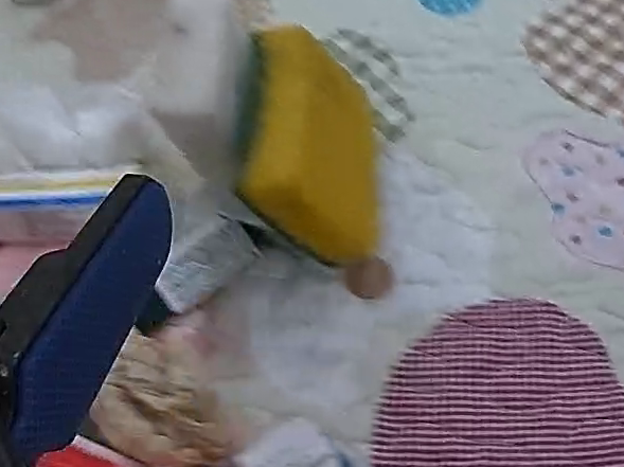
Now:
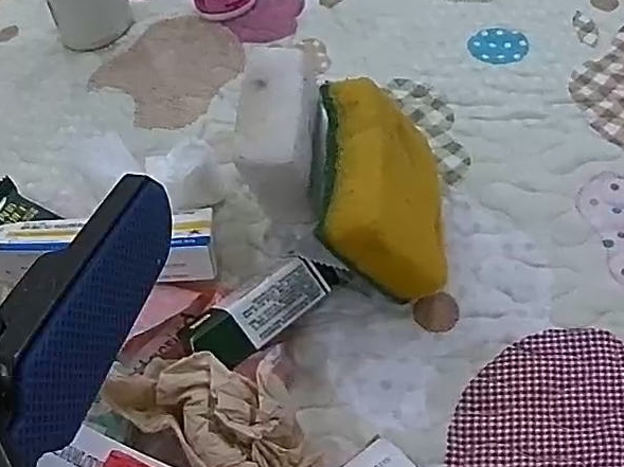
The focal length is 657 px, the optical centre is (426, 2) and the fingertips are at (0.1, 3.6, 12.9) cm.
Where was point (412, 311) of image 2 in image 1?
[343, 277]
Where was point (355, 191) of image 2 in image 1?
[276, 145]
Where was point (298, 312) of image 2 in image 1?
[223, 275]
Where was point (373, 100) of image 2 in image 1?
[305, 49]
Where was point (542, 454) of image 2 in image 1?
[478, 437]
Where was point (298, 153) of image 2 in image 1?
[219, 104]
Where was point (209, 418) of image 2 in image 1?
[117, 387]
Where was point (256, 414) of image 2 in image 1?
[167, 385]
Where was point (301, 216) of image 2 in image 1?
[226, 172]
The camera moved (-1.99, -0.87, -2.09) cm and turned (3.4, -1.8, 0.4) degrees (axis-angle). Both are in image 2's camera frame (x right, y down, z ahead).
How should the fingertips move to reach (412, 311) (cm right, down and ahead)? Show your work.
In image 1: (343, 277)
Lens distortion: too large to triangulate
Estimated depth ≈ 27.5 cm
Right of the camera ≈ -0.6 cm
Down from the camera ≈ 14.1 cm
Offset = (right, down, depth) - fingertips = (-0.6, 14.1, 27.5) - (0.1, 3.6, 12.9) = (-0.7, 10.5, 14.6) cm
Between the fingers? no
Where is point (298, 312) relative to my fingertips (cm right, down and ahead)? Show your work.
In image 1: (223, 275)
Lens distortion: too large to triangulate
Estimated depth ≈ 25.9 cm
Right of the camera ≈ -5.6 cm
Down from the camera ≈ 13.5 cm
Offset = (right, down, depth) - fingertips = (-5.6, 13.5, 25.9) - (0.1, 3.6, 12.9) = (-5.7, 9.9, 13.0) cm
Between the fingers? no
